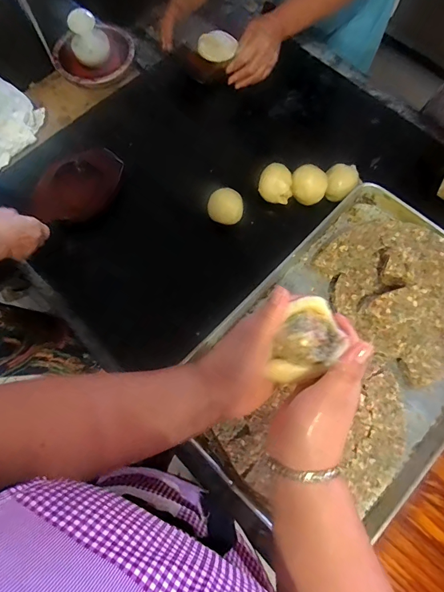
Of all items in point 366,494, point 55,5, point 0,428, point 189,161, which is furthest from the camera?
point 55,5

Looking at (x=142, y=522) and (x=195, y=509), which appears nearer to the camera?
(x=142, y=522)

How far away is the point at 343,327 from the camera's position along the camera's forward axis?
0.371 m

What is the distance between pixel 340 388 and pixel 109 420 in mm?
193

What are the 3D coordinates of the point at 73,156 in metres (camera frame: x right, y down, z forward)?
(-0.310, -0.292, 0.774)

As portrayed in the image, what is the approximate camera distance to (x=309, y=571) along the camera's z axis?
279 mm

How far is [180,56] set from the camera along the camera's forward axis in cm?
89.8

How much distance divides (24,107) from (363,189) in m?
0.754

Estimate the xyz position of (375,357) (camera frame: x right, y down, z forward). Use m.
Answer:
(0.270, 0.108, 0.649)

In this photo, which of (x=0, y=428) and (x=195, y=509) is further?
(x=195, y=509)

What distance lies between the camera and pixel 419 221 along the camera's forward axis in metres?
0.748

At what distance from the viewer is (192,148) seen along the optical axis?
32.87 inches

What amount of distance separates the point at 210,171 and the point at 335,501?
0.706m

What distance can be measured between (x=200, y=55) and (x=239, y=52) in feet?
0.519

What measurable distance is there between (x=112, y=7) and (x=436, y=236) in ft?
3.637

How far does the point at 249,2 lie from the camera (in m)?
1.013

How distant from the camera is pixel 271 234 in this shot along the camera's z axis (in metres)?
0.811

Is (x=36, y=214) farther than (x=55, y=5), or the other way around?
(x=55, y=5)

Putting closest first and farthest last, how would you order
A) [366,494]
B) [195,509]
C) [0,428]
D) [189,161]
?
[0,428]
[195,509]
[366,494]
[189,161]

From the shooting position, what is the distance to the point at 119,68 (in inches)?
34.91

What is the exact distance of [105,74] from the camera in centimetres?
87.9

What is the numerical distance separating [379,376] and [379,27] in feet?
2.976

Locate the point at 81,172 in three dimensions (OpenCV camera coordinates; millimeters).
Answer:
(-295, -259, 776)
